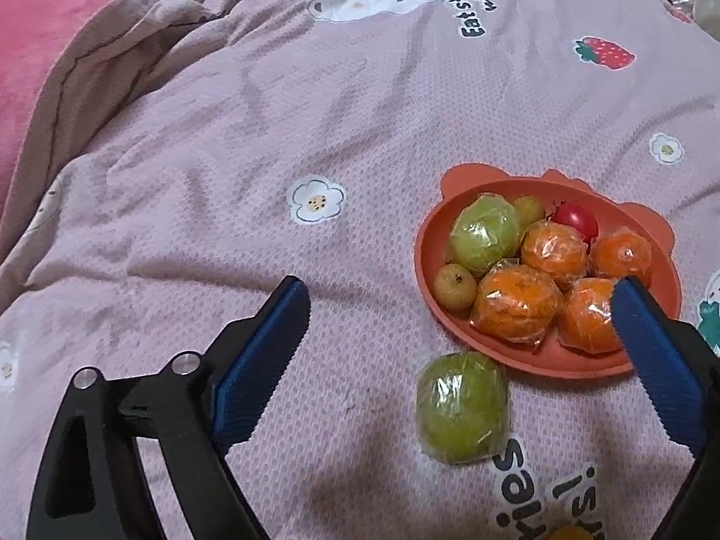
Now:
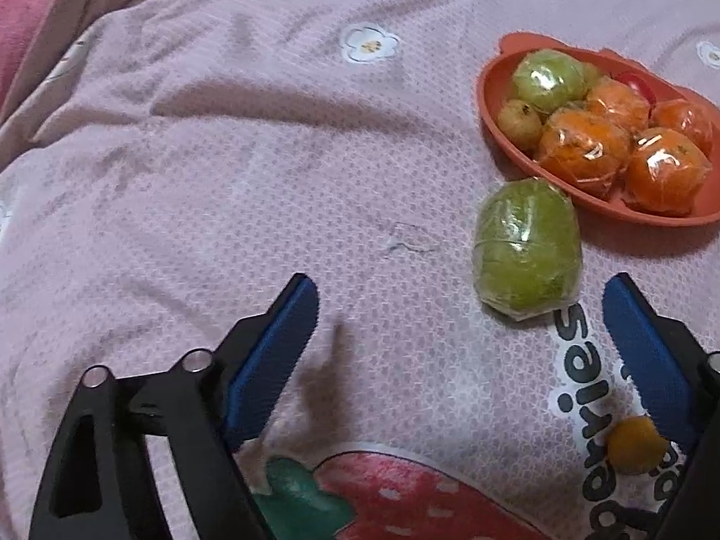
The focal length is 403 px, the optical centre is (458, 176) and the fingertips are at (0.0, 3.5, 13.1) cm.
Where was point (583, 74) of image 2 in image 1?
[519, 223]
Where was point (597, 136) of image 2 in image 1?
[526, 301]
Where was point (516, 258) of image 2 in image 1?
[449, 426]
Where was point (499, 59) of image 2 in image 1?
[439, 207]
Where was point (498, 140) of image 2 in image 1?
[434, 309]
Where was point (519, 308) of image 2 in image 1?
[455, 459]
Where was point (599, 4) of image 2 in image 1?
[547, 110]
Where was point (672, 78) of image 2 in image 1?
[620, 190]
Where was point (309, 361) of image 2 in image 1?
[292, 503]
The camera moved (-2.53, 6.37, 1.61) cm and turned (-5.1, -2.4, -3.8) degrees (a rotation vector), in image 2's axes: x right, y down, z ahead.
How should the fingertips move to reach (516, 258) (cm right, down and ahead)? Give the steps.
Match in image 1: (449, 426)
Lens distortion: too large to triangulate
Estimated depth ≈ 14.0 cm
Right of the camera = (x − centre x) × depth / focal length = (516 − 458) × 14.0 / 403 = 2.0 cm
Down from the camera = (y − centre y) × depth / focal length = (258 − 176) × 14.0 / 403 = 2.8 cm
Offset = (right, down, depth) − fingertips = (2.0, 2.8, 14.0) − (0.0, 3.5, 13.1) = (2.0, -0.7, 0.9) cm
Between the fingers? maybe
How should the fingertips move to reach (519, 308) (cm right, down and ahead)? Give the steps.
Match in image 1: (455, 459)
Lens distortion: too large to triangulate
Estimated depth ≈ 14.1 cm
Right of the camera ≈ 2.3 cm
Down from the camera ≈ 4.8 cm
Offset = (right, down, depth) − fingertips = (2.3, 4.8, 14.1) − (0.0, 3.5, 13.1) = (2.3, 1.3, 1.0) cm
Between the fingers? maybe
